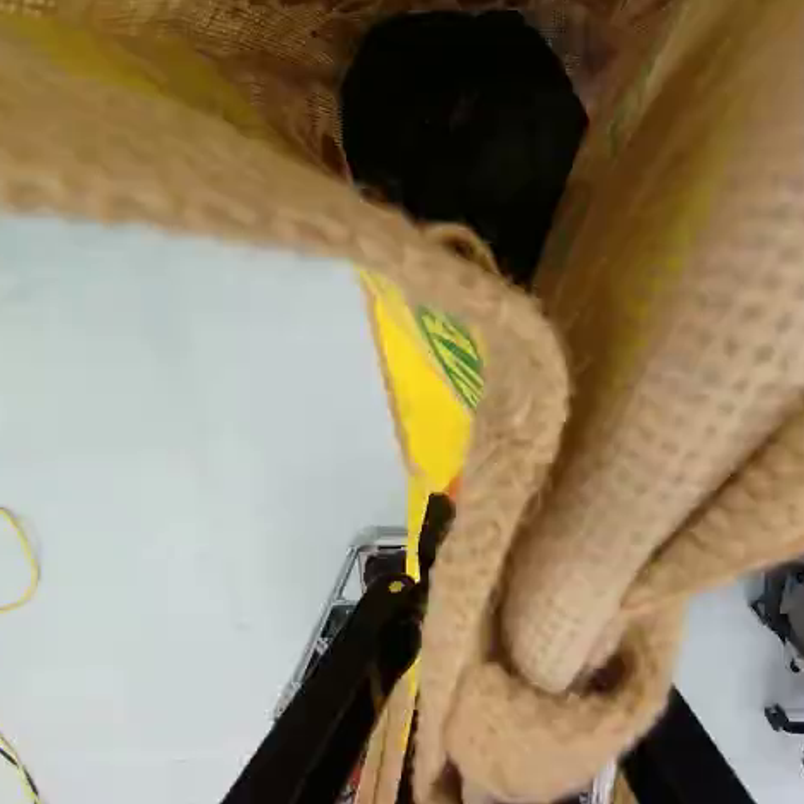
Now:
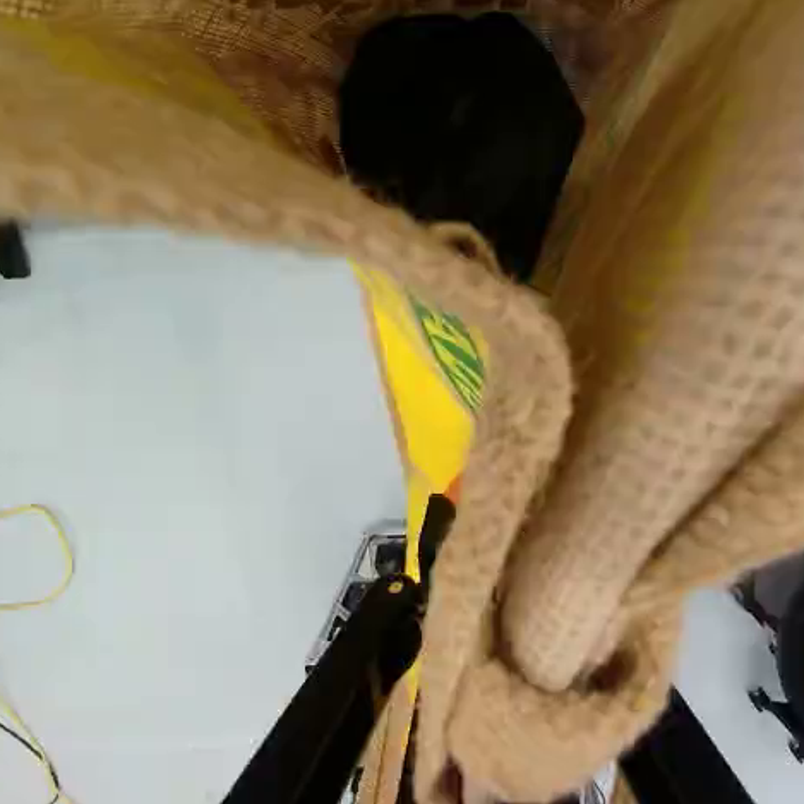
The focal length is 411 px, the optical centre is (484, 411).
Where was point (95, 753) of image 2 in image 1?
[73, 762]
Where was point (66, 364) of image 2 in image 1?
[19, 352]
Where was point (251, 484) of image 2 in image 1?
[227, 487]
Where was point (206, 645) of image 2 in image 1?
[184, 657]
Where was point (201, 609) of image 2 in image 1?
[177, 619]
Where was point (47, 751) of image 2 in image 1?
[20, 758]
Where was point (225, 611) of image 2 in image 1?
[203, 622]
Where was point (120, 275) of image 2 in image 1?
[75, 251]
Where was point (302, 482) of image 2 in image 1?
[284, 486]
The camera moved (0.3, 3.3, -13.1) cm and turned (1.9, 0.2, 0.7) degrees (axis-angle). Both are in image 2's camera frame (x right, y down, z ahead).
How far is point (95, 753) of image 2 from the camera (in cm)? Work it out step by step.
In image 1: (73, 762)
Lens distortion: too large to triangulate
Depth by eye ~ 144.9 cm
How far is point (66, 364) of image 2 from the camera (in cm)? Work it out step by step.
In image 1: (19, 352)
Lens distortion: too large to triangulate
Depth by eye ~ 112.7 cm
